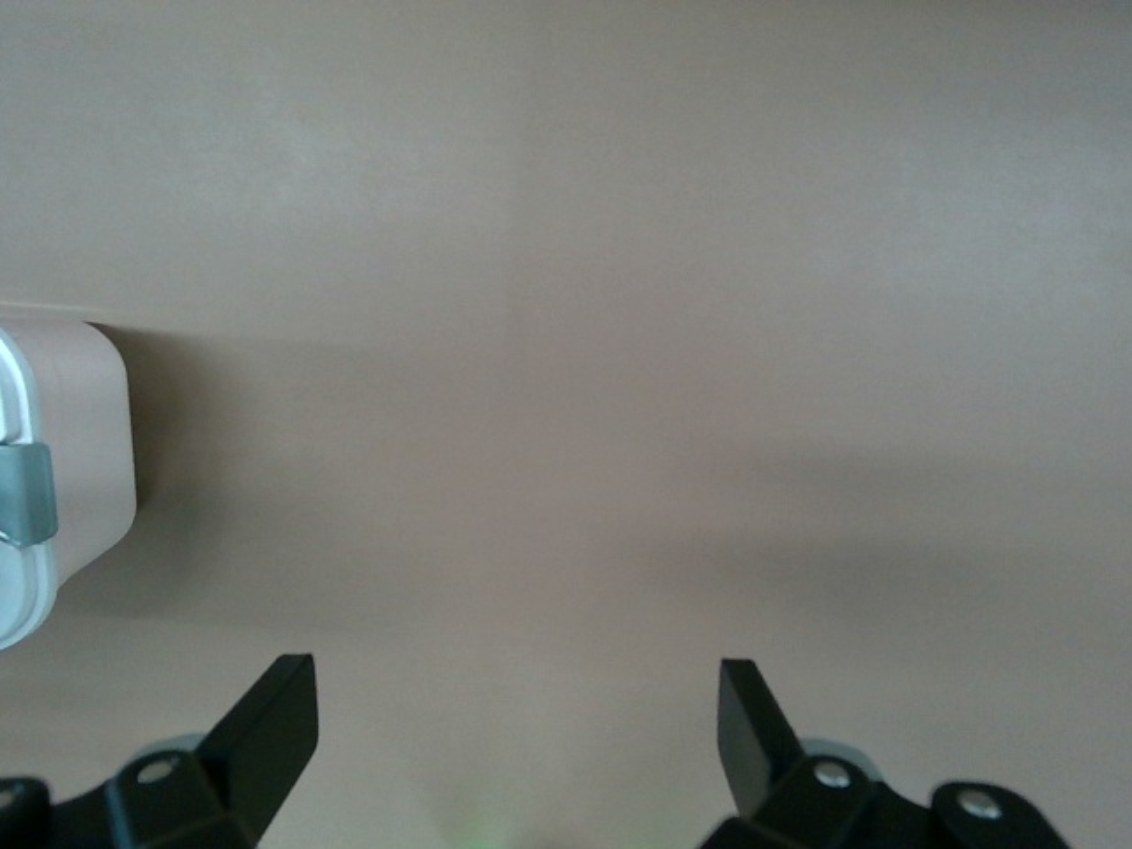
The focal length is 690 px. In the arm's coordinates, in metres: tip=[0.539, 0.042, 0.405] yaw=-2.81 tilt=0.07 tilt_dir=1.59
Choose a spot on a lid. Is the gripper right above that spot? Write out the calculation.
Lid: pixel (29, 522)
Going straight down, the gripper lands at: (563, 408)
Offset right in the image ~ -0.327 m
Offset up in the image ~ -0.043 m
Image right, in the arm's axes = (cos(yaw), sin(yaw)) = (cos(-2.81), sin(-2.81)) = (-0.946, -0.326)
Image up, in the arm's axes = (-sin(yaw), cos(yaw)) = (0.326, -0.946)
Move = offset right * image right + offset up * image up = -0.327 * (-0.946, -0.326) + (-0.043) * (0.326, -0.946) = (0.295, 0.147) m
Goal = tip + move = (0.539, 0.042) + (0.295, 0.147) = (0.834, 0.189) m
Length of the move = sqrt(0.295**2 + 0.147**2) = 0.330 m
Lined up (within 0.02 m)? 0.330 >= 0.02, so no
